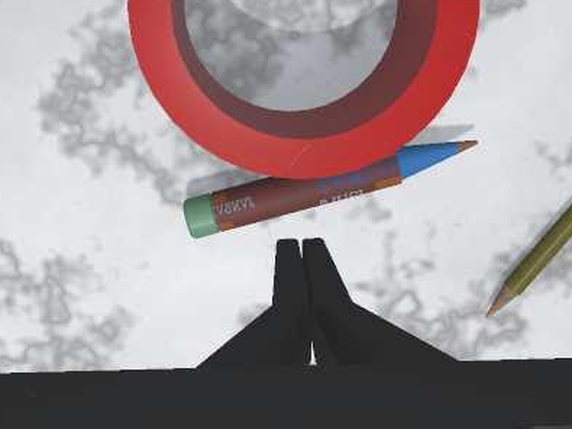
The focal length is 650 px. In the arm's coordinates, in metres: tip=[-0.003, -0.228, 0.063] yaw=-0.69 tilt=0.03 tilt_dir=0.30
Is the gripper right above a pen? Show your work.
Pen: at (571, 221)
Going straight down, the gripper lands at: (273, 150)
Error right in the image ~ 0.111 m
Error up in the image ~ -0.028 m
Image right, in the arm's axes = (cos(yaw), sin(yaw)) = (cos(-0.69), sin(-0.69)) = (0.771, -0.637)
Image up, in the arm's axes = (-sin(yaw), cos(yaw)) = (0.637, 0.771)
Move = error right * image right + error up * image up = 0.111 * (0.771, -0.637) + (-0.028) * (0.637, 0.771) = (0.068, -0.092) m
Target = tip + move = (-0.003, -0.228) + (0.068, -0.092) = (0.065, -0.320) m
Distance to move = sqrt(0.068**2 + (-0.092)**2) = 0.114 m
Lined up (within 0.02 m)? 0.114 >= 0.02, so no
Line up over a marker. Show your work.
Marker: at (307, 193)
Going straight down, the gripper lands at: (273, 150)
Error right in the image ~ 0.011 m
Error up in the image ~ -0.012 m
Image right, in the arm's axes = (cos(yaw), sin(yaw)) = (cos(-0.69), sin(-0.69)) = (0.771, -0.637)
Image up, in the arm's axes = (-sin(yaw), cos(yaw)) = (0.637, 0.771)
Move = error right * image right + error up * image up = 0.011 * (0.771, -0.637) + (-0.012) * (0.637, 0.771) = (0.001, -0.016) m
Target = tip + move = (-0.003, -0.228) + (0.001, -0.016) = (-0.002, -0.244) m
Distance to move = sqrt(0.001**2 + (-0.016)**2) = 0.016 m
Already lined up (within 0.02 m)? 0.016 < 0.02, so yes
